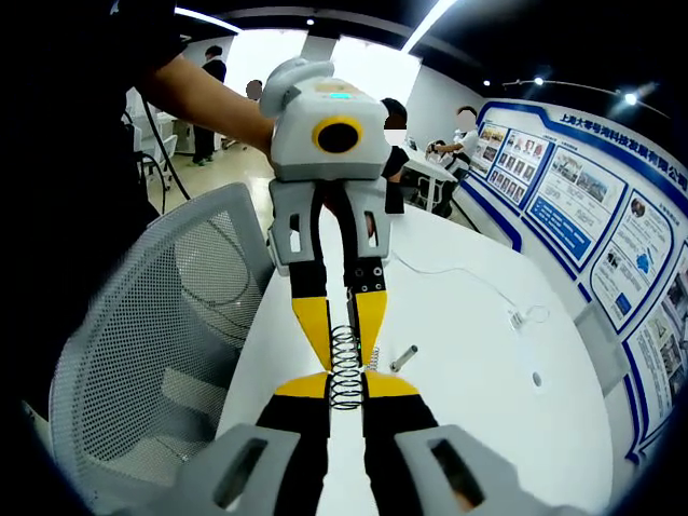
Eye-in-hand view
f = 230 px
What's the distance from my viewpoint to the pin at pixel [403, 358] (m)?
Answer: It's 0.276 m away.
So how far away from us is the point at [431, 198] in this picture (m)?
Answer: 2.171 m.
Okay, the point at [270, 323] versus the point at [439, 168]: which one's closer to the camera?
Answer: Should be the point at [270, 323].
